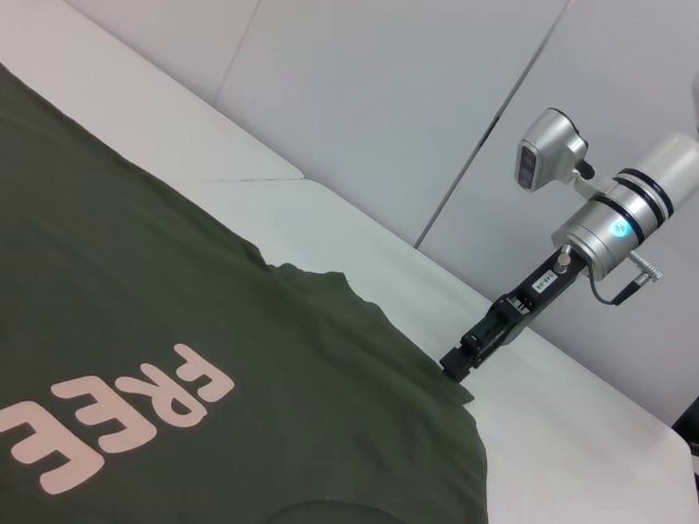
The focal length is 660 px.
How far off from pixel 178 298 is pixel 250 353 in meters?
0.066

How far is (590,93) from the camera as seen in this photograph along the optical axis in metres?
0.783

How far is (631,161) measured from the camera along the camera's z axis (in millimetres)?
776

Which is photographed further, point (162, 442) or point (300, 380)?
point (300, 380)

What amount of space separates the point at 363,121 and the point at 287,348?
49.4 cm

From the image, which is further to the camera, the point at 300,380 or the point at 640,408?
the point at 640,408

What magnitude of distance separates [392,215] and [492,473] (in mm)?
474

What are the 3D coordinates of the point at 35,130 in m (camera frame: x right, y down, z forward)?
(-0.272, -0.120, 0.596)

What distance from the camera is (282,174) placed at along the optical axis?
886 millimetres

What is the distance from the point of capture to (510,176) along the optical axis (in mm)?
834

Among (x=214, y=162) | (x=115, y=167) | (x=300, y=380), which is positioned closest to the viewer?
(x=300, y=380)

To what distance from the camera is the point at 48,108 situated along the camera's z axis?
65.2cm

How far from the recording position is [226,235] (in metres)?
0.606

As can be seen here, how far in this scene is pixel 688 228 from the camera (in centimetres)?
76.4

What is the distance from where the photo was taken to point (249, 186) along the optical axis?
77.4 centimetres

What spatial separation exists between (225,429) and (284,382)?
0.249ft

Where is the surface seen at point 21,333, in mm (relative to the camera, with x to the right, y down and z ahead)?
(-173, 37, 362)

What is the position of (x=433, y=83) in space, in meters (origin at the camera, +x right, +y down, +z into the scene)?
(0.116, -0.234, 0.857)

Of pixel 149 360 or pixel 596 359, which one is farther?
pixel 596 359

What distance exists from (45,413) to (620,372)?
69.5cm

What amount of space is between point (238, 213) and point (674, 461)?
0.519 metres

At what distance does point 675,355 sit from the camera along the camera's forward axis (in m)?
0.792

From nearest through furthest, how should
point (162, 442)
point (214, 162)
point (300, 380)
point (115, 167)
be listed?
point (162, 442) < point (300, 380) < point (115, 167) < point (214, 162)
